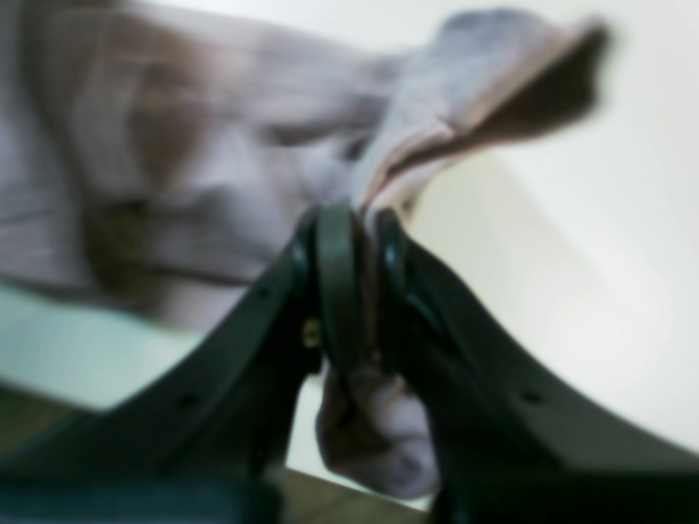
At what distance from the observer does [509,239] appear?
19.0 cm

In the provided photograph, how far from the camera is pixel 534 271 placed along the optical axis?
0.191 meters

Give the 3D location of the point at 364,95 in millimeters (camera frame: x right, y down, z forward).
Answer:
(7, -74, 178)

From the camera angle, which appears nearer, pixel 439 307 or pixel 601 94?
pixel 439 307

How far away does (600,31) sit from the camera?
7.03 inches

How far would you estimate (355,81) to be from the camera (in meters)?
0.179

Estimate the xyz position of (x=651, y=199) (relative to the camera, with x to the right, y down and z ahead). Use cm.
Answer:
(14.3, -3.0, 18.3)

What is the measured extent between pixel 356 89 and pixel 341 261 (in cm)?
11.8

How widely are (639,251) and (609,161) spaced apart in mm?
45

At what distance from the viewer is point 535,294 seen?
19.2cm

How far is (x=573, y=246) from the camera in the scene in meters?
0.188

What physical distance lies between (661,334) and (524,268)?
0.246 ft

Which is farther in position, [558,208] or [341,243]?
[558,208]

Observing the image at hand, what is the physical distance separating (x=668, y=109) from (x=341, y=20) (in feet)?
0.517

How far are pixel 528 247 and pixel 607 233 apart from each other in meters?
0.038

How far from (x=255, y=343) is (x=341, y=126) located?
0.134m

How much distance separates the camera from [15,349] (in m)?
0.219

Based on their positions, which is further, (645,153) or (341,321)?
(645,153)

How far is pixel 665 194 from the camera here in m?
0.182

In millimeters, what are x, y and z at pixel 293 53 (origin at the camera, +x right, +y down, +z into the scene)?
(-25, -95, 182)

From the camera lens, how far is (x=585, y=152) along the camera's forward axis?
0.183 m
